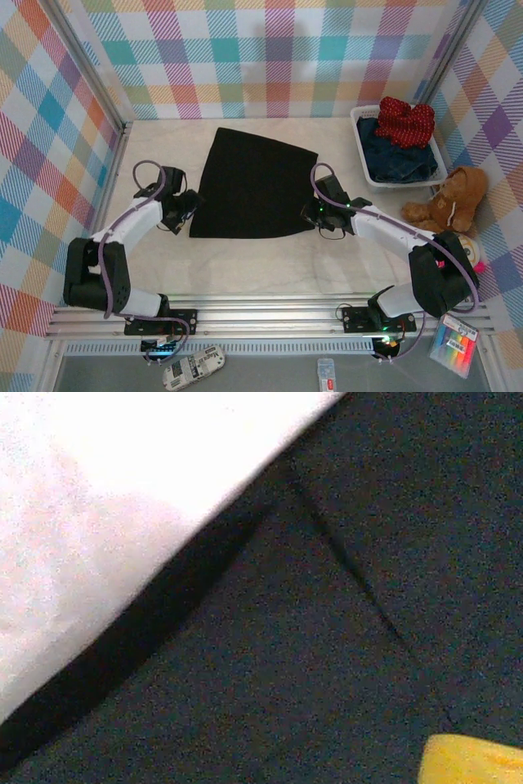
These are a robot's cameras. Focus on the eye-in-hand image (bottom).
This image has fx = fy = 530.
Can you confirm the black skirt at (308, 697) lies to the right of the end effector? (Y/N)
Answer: Y.
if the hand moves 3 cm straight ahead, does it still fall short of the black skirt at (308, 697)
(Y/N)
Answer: Y.
